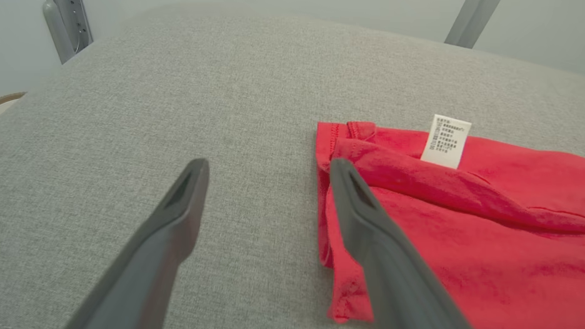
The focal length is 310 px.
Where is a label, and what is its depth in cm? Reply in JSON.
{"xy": [450, 129], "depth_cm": 19.6}
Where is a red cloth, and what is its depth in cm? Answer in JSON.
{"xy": [527, 224], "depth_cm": 19.9}
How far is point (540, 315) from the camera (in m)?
0.16
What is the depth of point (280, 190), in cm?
21.7
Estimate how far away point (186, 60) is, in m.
0.33
